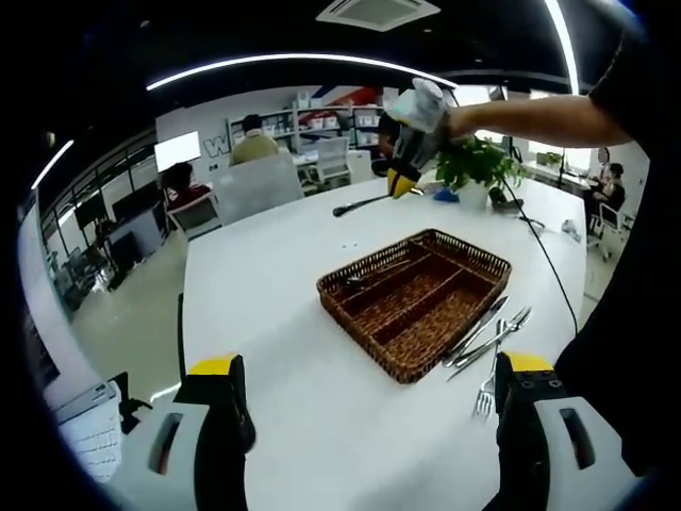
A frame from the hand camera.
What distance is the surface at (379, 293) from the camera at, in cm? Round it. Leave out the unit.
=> 43
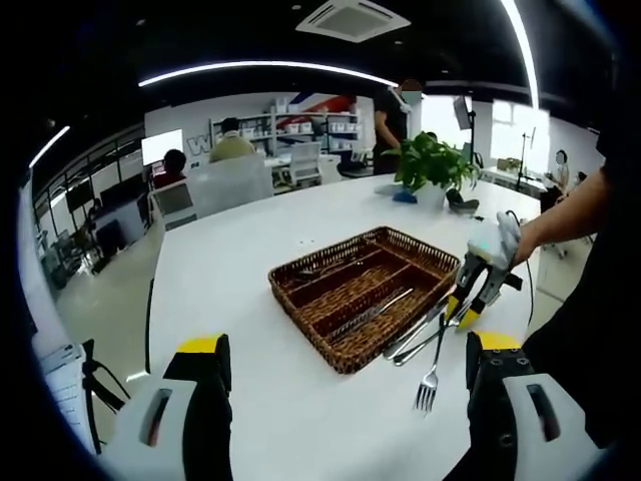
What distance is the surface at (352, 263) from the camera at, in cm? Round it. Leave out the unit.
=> 46
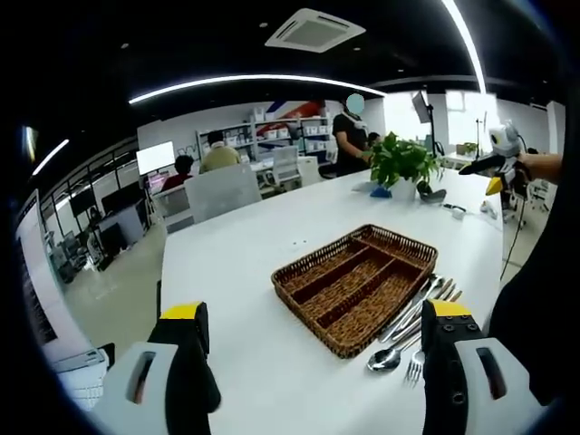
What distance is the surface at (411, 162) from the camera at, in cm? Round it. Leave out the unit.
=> 71
